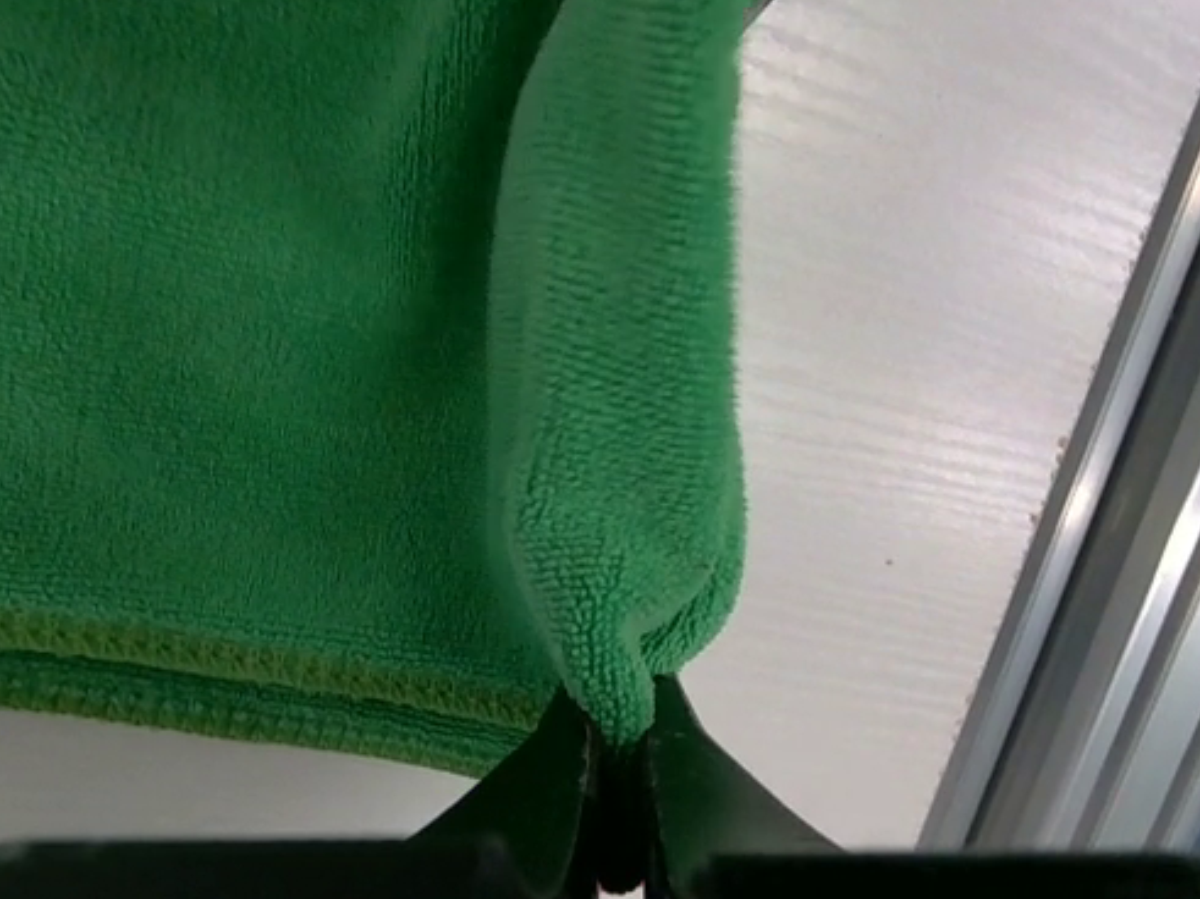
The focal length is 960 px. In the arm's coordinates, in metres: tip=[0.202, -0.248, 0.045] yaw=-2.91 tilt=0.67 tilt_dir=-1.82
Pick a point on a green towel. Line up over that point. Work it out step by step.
Green towel: at (162, 335)
Spot straight below the gripper: (558, 602)
Gap right in the picture ≈ -0.061 m
Gap up in the picture ≈ 0.052 m
Picture right, in the arm's axes = (cos(yaw), sin(yaw)) = (cos(-2.91), sin(-2.91)) = (-0.973, -0.230)
Picture up, in the arm's axes = (-sin(yaw), cos(yaw)) = (0.230, -0.973)
Move = gap right × picture right + gap up × picture up = -0.061 × (-0.973, -0.230) + 0.052 × (0.230, -0.973) = (0.071, -0.037) m
New position = tip + move = (0.202, -0.248) + (0.071, -0.037) = (0.273, -0.285) m
Length of the move = √(0.071² + (-0.037)²) = 0.080 m
Already lined up (within 0.02 m)? 0.080 ≥ 0.02, so no
